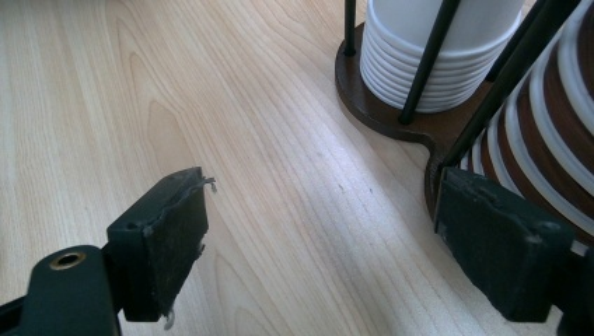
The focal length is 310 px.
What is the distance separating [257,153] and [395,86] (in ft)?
0.303

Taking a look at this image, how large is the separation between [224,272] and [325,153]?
0.091 metres

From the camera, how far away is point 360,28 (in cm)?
22.1

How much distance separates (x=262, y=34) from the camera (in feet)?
0.797

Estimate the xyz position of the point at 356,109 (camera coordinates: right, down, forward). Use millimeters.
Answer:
(38, -37, 193)

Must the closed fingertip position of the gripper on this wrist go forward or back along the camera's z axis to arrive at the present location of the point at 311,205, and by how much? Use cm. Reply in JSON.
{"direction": "forward", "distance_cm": 6.4}

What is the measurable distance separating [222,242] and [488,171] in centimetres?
13.6

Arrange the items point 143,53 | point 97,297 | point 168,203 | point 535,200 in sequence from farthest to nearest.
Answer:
point 143,53, point 535,200, point 168,203, point 97,297

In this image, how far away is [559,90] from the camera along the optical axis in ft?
0.283

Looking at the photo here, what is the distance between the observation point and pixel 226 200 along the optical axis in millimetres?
183

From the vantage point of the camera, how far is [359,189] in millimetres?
178

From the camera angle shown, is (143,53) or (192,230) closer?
(192,230)

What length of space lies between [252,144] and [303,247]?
2.91 inches

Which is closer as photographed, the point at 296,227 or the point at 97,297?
the point at 97,297

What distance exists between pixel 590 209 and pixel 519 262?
0.151 feet

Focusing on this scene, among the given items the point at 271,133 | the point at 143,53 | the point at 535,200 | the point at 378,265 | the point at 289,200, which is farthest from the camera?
the point at 143,53

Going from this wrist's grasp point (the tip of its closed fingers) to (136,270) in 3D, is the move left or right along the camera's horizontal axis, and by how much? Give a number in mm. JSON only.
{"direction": "left", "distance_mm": 42}

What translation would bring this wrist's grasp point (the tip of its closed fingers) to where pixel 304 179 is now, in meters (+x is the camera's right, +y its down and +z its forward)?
(-0.004, 0.001, 0.072)

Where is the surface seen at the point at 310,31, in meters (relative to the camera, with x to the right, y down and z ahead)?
(0.011, -0.107, 0.239)

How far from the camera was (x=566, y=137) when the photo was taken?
0.084m

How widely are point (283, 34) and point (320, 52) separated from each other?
3.6 cm

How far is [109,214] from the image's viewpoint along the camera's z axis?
18.7 centimetres

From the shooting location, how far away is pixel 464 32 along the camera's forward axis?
0.433 ft

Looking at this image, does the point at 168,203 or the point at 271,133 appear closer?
the point at 168,203

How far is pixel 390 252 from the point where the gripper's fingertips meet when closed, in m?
0.074

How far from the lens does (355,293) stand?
15.4 centimetres

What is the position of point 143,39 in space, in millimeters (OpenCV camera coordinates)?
(-128, -107, 254)
